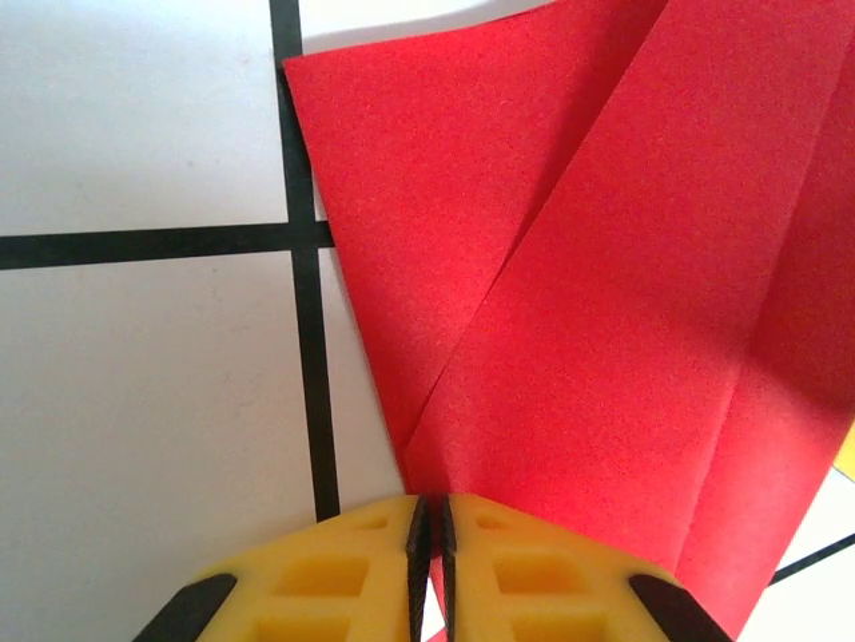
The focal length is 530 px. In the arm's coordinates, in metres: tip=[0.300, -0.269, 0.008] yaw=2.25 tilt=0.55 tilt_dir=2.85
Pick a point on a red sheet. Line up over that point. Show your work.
Red sheet: pixel (643, 388)
Spot straight below the gripper: (433, 516)
Gap right in the image ≈ 0.044 m
Gap up in the image ≈ 0.019 m
Image right, in the arm's axes = (cos(yaw), sin(yaw)) = (cos(2.25), sin(2.25)) = (-0.628, 0.778)
Image up, in the arm's axes = (-sin(yaw), cos(yaw)) = (-0.778, -0.628)
Move = gap right × image right + gap up × image up = 0.044 × (-0.628, 0.778) + 0.019 × (-0.778, -0.628) = (-0.042, 0.022) m
Target = tip + move = (0.300, -0.269) + (-0.042, 0.022) = (0.258, -0.247) m
Length of the move = √((-0.042)² + 0.022²) = 0.047 m
Lined up already (within 0.02 m)? 0.047 ≥ 0.02, so no
